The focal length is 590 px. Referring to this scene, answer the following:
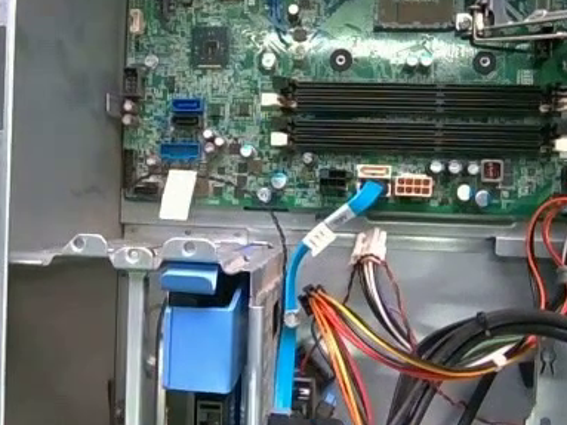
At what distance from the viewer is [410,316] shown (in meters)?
0.33

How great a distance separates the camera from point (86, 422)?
0.957ft

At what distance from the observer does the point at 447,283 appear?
323 millimetres

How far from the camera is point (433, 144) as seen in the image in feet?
1.00

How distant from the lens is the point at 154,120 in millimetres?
326

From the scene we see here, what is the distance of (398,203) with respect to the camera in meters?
0.31

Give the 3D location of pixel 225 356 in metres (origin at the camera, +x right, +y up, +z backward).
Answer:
(-0.018, -0.045, -0.181)

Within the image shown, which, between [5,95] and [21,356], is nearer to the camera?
[5,95]

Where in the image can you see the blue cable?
(293, 274)

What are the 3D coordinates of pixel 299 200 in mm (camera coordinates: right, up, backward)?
(9, 6, -319)

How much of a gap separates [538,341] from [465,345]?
0.03 metres

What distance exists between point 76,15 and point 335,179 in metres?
0.15

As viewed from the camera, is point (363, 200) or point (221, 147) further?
point (221, 147)

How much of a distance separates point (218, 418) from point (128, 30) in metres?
0.23

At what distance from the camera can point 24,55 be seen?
23.2 centimetres

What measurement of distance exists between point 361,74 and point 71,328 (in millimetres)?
197

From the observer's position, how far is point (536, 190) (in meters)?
0.31

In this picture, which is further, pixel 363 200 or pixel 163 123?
pixel 163 123
